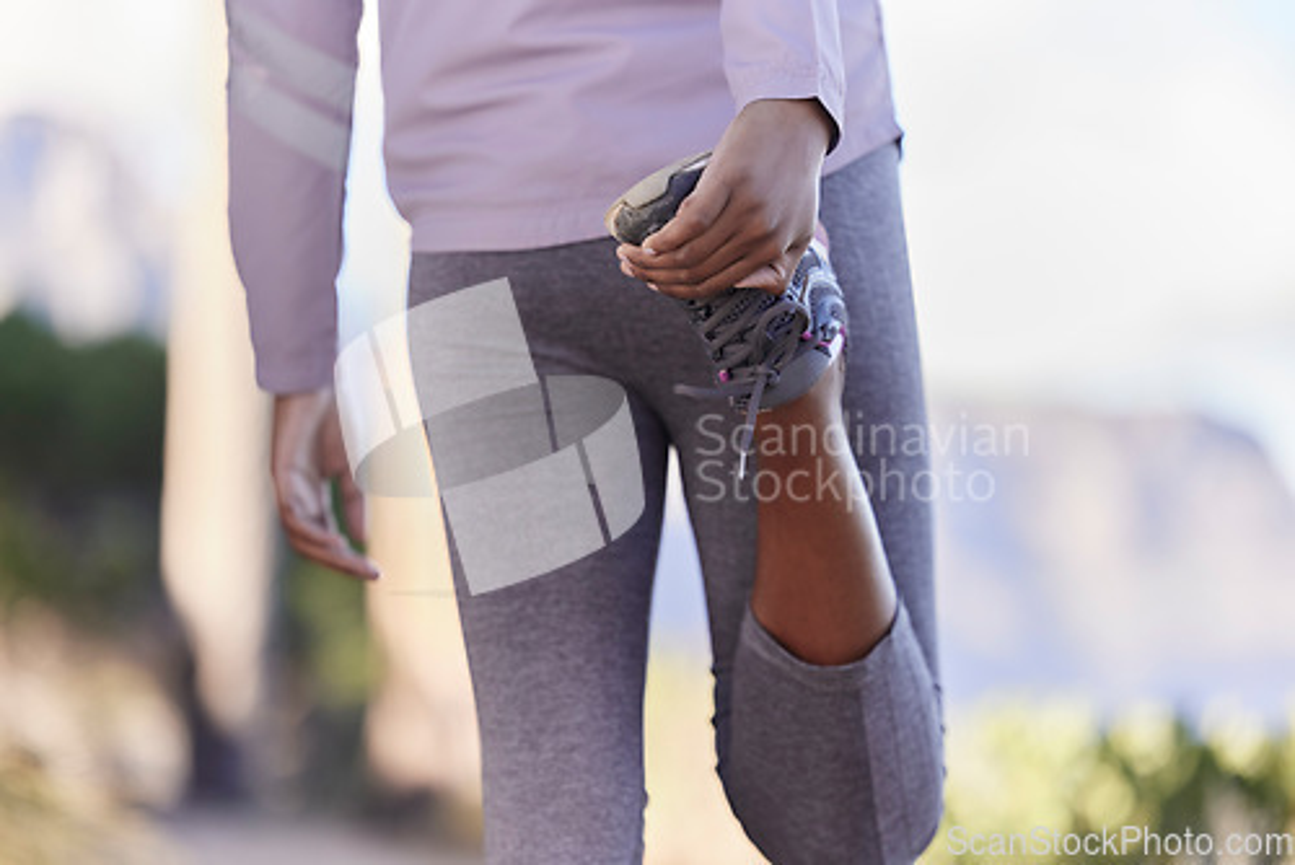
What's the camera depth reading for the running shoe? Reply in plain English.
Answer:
The depth is 1.53 m.
